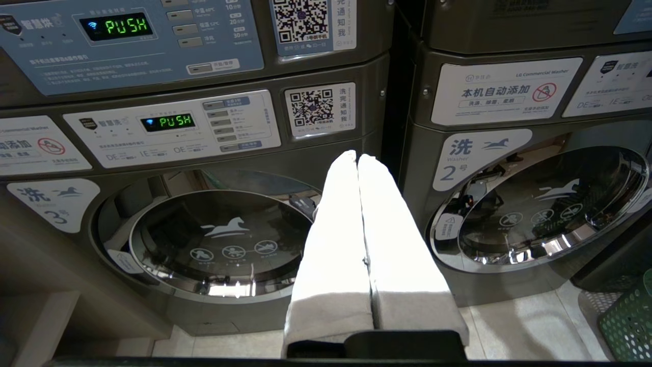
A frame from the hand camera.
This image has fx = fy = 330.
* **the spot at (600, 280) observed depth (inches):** 45.4
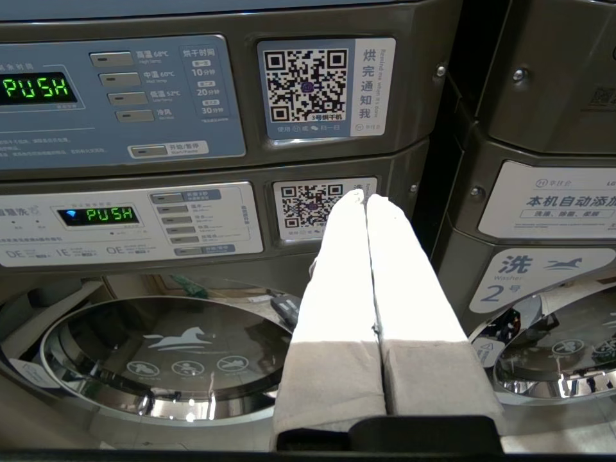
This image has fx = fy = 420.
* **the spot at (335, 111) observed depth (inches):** 13.5
